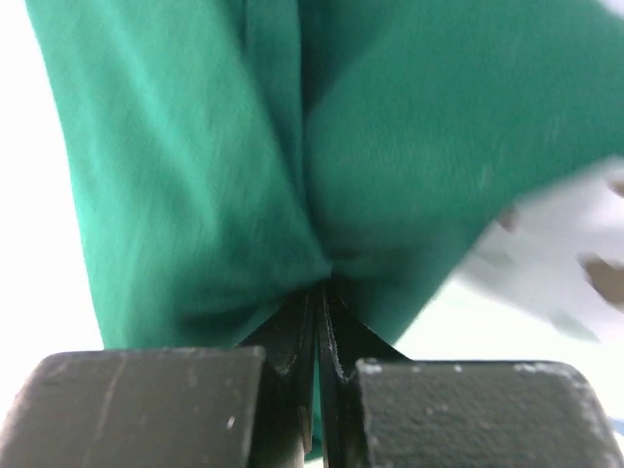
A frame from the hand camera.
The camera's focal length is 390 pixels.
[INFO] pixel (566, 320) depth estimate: 12.6 centimeters
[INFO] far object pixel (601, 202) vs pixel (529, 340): Pixel (529, 340)
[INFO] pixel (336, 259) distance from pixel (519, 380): 9.3 centimeters
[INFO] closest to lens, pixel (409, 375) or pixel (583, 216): Pixel (409, 375)
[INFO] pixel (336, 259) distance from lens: 12.5 centimeters
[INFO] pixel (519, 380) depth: 3.2 centimeters
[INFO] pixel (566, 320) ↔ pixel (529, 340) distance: 1.9 centimeters
